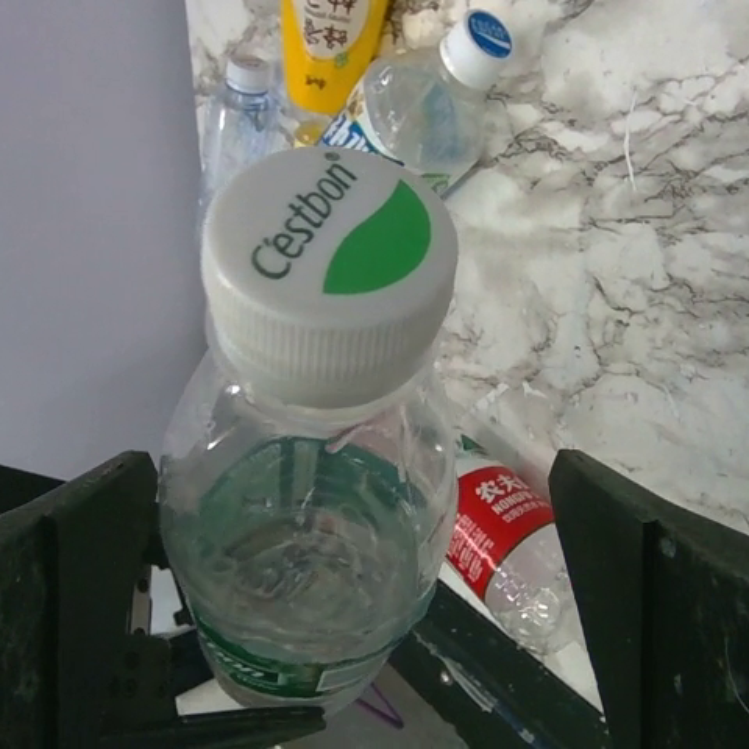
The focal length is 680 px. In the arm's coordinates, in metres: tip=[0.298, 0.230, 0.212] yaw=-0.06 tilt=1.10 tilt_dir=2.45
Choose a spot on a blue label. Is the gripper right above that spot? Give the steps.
Blue label: at (492, 38)
Spot straight below the gripper: (348, 462)
Gap right in the image ≈ -0.138 m (measured parallel to the ground, though from here the point appears right of the landing spot)
Gap up in the image ≈ 0.114 m
Image right, in the arm's axes = (cos(yaw), sin(yaw)) = (cos(-0.06), sin(-0.06)) = (0.998, -0.060)
Image up, in the arm's axes = (-sin(yaw), cos(yaw)) = (0.060, 0.998)
Move = gap right · image right + gap up · image up = -0.138 · (0.998, -0.060) + 0.114 · (0.060, 0.998) = (-0.131, 0.122) m
New position = tip + move = (0.298, 0.230) + (-0.131, 0.122) = (0.167, 0.352) m
Distance to move = √((-0.131)² + 0.122²) = 0.179 m
Lined up (within 0.02 m)? 0.179 ≥ 0.02, so no
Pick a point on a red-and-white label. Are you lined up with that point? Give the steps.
Red-and-white label: at (504, 511)
Spot straight below the gripper: (348, 462)
Gap right in the image ≈ -0.112 m (measured parallel to the ground, though from here the point appears right of the landing spot)
Gap up in the image ≈ -0.114 m
Image right, in the arm's axes = (cos(yaw), sin(yaw)) = (cos(-0.06), sin(-0.06)) = (0.998, -0.060)
Image up, in the arm's axes = (-sin(yaw), cos(yaw)) = (0.060, 0.998)
Move = gap right · image right + gap up · image up = -0.112 · (0.998, -0.060) + (-0.114) · (0.060, 0.998) = (-0.119, -0.107) m
New position = tip + move = (0.298, 0.230) + (-0.119, -0.107) = (0.179, 0.123) m
Distance to move = √((-0.119)² + (-0.107)²) = 0.160 m
Lined up (within 0.02 m)? 0.160 ≥ 0.02, so no
